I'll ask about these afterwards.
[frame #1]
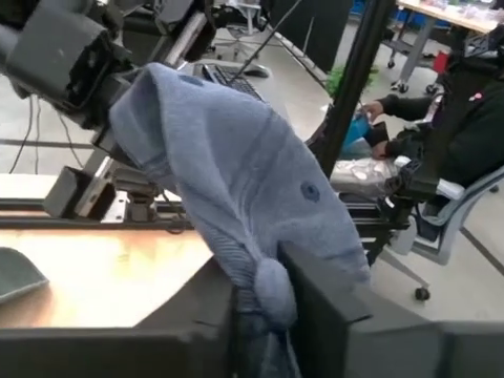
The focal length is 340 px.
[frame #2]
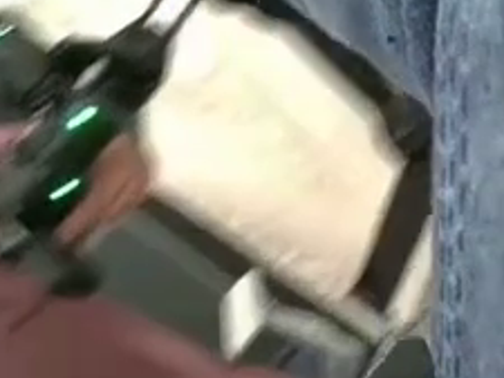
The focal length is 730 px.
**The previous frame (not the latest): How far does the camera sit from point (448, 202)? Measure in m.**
1.40 m

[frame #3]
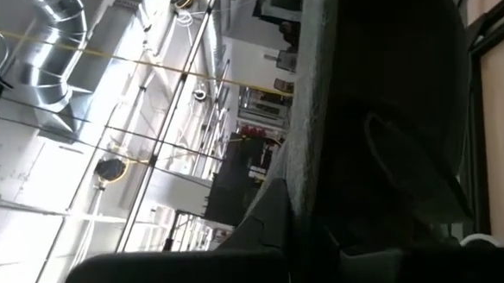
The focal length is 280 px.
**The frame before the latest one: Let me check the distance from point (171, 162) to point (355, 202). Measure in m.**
0.64 m

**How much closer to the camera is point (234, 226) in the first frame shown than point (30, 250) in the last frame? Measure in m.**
2.93 m

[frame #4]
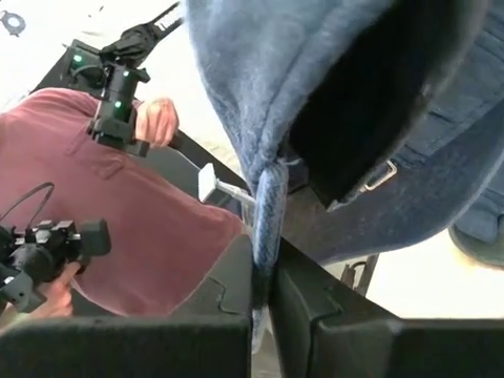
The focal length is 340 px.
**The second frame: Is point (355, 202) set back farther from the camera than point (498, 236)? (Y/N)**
Y

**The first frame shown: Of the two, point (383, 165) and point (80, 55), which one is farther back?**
point (383, 165)

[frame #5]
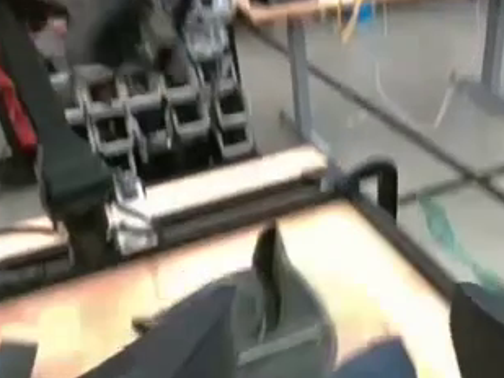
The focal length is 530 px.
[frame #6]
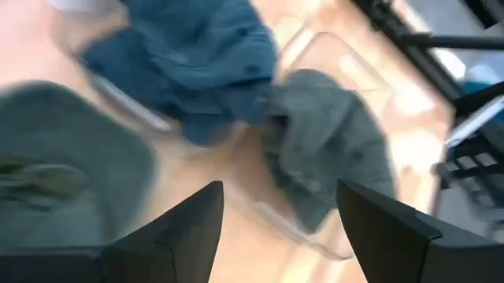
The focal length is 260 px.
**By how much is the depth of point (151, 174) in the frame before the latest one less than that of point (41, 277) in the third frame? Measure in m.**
0.67 m

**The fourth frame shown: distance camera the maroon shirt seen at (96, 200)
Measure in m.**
0.74 m

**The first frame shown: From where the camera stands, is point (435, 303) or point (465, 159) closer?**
point (465, 159)

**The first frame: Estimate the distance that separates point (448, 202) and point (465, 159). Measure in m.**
0.20 m

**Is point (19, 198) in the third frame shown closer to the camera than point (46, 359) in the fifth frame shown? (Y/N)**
N

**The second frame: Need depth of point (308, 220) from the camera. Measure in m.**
2.40 m

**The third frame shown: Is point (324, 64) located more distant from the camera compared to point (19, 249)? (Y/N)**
N

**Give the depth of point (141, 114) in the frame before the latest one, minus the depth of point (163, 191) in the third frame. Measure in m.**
-1.44 m

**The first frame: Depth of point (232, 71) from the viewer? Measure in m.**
1.31 m

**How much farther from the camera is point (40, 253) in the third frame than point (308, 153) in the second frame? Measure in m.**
0.64 m

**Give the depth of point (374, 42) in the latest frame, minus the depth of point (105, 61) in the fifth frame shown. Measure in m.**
0.27 m

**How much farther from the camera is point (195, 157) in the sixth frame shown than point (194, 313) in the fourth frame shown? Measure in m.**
0.27 m

